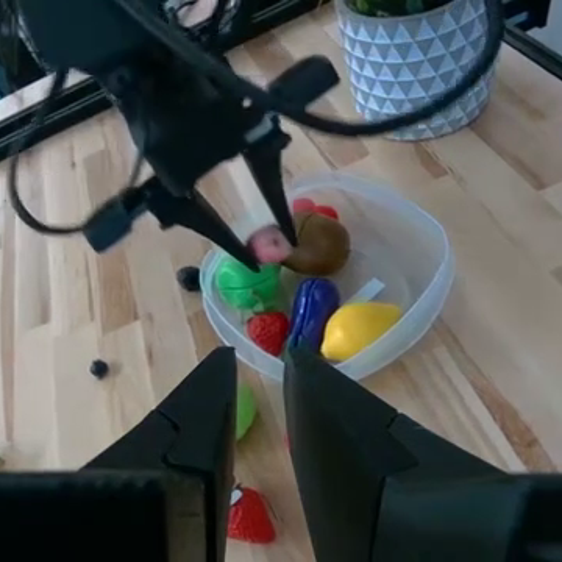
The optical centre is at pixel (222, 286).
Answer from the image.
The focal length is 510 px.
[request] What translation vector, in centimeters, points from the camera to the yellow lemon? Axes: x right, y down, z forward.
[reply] [9.2, 2.3, 33.0]
